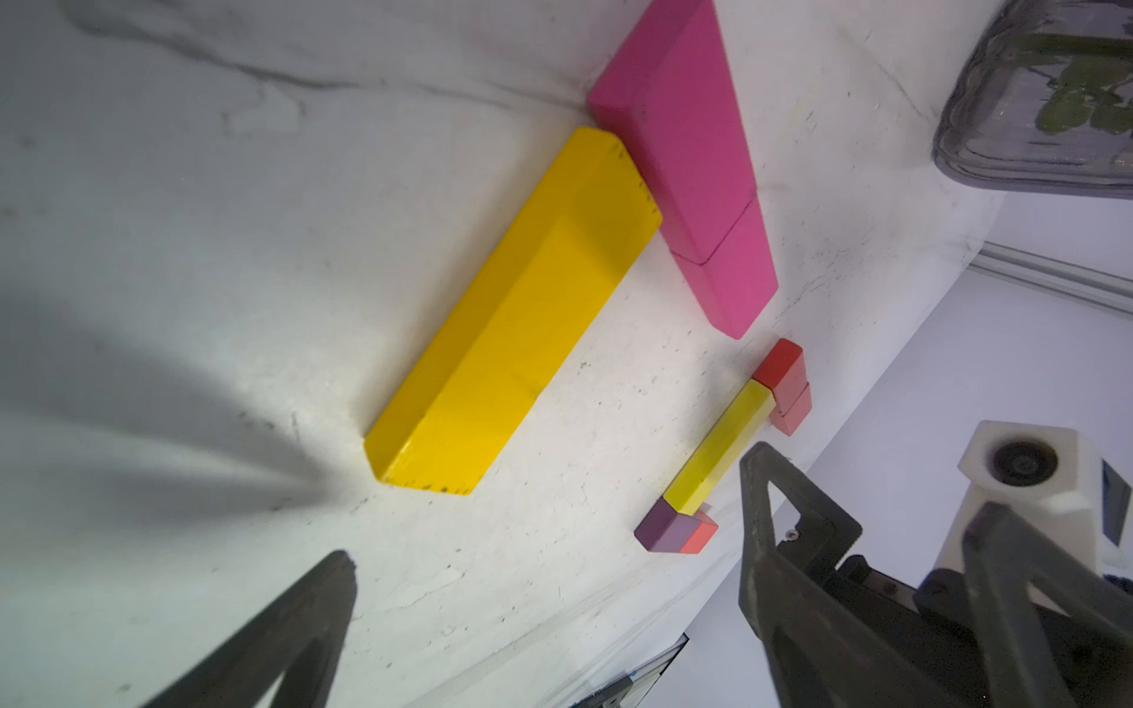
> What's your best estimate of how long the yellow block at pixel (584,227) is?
around 8.8 cm
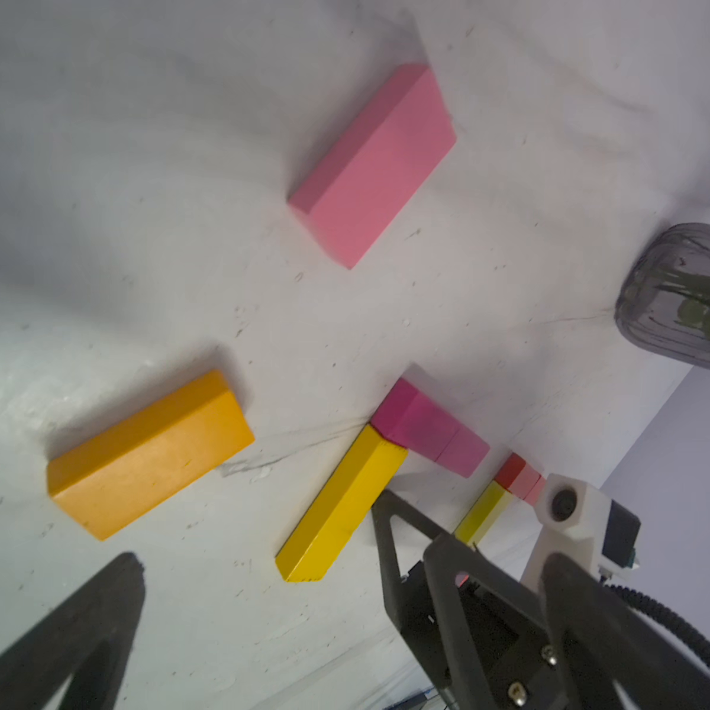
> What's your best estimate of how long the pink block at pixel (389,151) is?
around 6.1 cm
